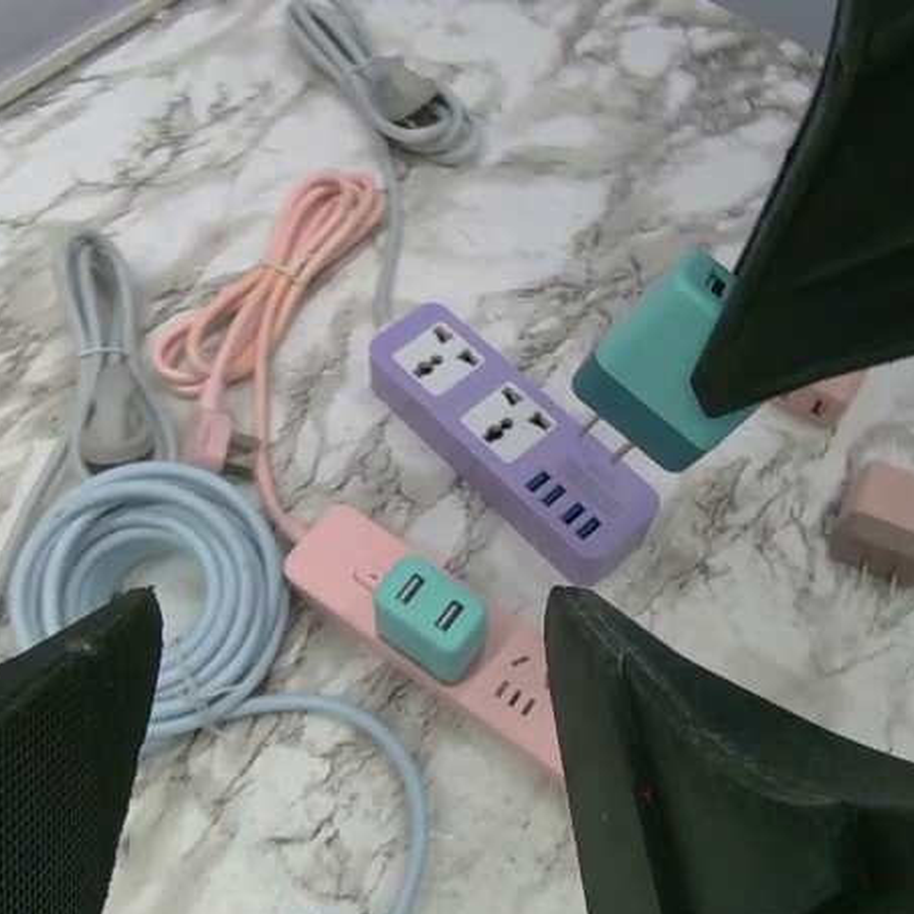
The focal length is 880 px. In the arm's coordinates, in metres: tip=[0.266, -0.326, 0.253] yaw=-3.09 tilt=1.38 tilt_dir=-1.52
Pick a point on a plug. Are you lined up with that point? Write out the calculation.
Plug: pixel (427, 607)
Going straight down, the gripper lands at: (388, 825)
Offset right in the image ~ 0.017 m
Offset up in the image ~ 0.066 m
Image right, in the arm's axes = (cos(yaw), sin(yaw)) = (cos(-3.09), sin(-3.09)) = (-0.999, -0.052)
Image up, in the arm's axes = (-sin(yaw), cos(yaw)) = (0.052, -0.999)
Move = offset right * image right + offset up * image up = 0.017 * (-0.999, -0.052) + 0.066 * (0.052, -0.999) = (-0.014, -0.067) m
Goal = tip + move = (0.266, -0.326) + (-0.014, -0.067) = (0.252, -0.393) m
Length of the move = sqrt((-0.014)**2 + (-0.067)**2) = 0.068 m
Lined up (within 0.02 m)? 0.068 >= 0.02, so no
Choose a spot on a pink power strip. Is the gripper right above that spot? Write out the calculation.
Pink power strip: pixel (348, 551)
Going straight down, the gripper lands at: (388, 825)
Offset right in the image ~ -0.016 m
Offset up in the image ~ 0.111 m
Image right, in the arm's axes = (cos(yaw), sin(yaw)) = (cos(-3.09), sin(-3.09)) = (-0.999, -0.052)
Image up, in the arm's axes = (-sin(yaw), cos(yaw)) = (0.052, -0.999)
Move = offset right * image right + offset up * image up = -0.016 * (-0.999, -0.052) + 0.111 * (0.052, -0.999) = (0.022, -0.110) m
Goal = tip + move = (0.266, -0.326) + (0.022, -0.110) = (0.288, -0.436) m
Length of the move = sqrt(0.022**2 + (-0.110)**2) = 0.112 m
Lined up (within 0.02 m)? 0.112 >= 0.02, so no
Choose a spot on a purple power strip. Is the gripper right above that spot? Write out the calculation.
Purple power strip: pixel (575, 500)
Going straight down, the gripper lands at: (388, 825)
Offset right in the image ~ 0.086 m
Offset up in the image ~ 0.133 m
Image right, in the arm's axes = (cos(yaw), sin(yaw)) = (cos(-3.09), sin(-3.09)) = (-0.999, -0.052)
Image up, in the arm's axes = (-sin(yaw), cos(yaw)) = (0.052, -0.999)
Move = offset right * image right + offset up * image up = 0.086 * (-0.999, -0.052) + 0.133 * (0.052, -0.999) = (-0.079, -0.137) m
Goal = tip + move = (0.266, -0.326) + (-0.079, -0.137) = (0.187, -0.463) m
Length of the move = sqrt((-0.079)**2 + (-0.137)**2) = 0.158 m
Lined up (within 0.02 m)? 0.158 >= 0.02, so no
